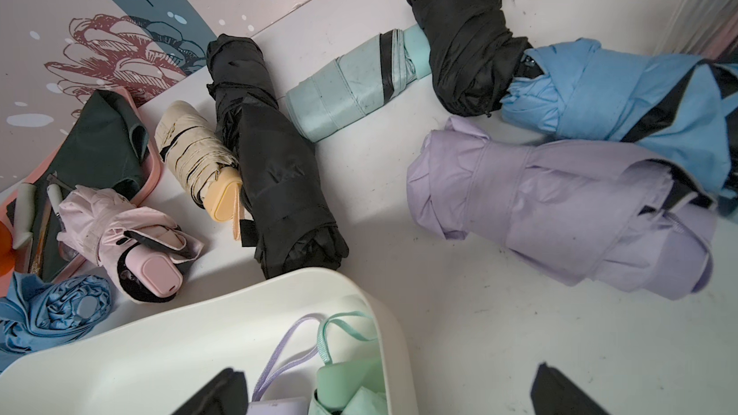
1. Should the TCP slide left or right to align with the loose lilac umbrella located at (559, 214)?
right
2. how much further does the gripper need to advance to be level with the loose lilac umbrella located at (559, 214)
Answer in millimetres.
93
